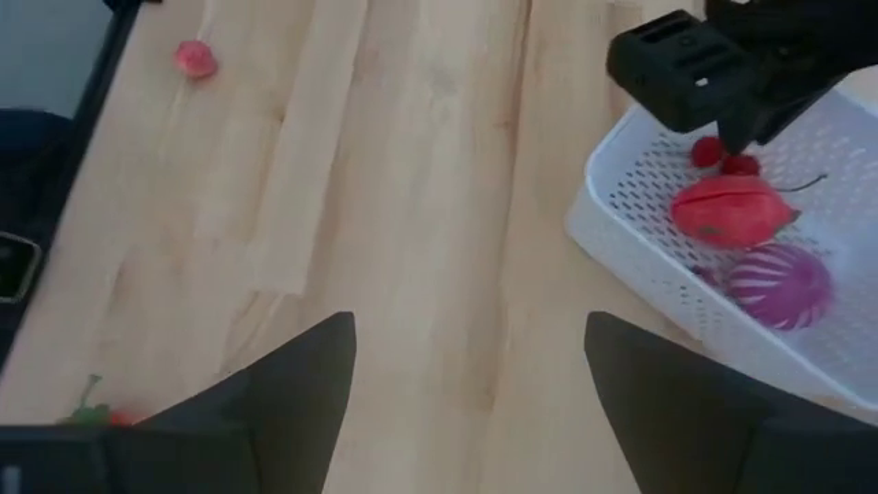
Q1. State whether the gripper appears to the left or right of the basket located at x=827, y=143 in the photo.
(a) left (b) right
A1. (a) left

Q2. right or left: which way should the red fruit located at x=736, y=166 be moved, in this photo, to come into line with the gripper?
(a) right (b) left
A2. (b) left

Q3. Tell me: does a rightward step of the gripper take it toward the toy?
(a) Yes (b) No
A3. (a) Yes

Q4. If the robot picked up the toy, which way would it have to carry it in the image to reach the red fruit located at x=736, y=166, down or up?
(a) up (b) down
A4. (a) up

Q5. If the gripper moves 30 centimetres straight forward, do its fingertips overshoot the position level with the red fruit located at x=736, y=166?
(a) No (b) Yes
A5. (b) Yes

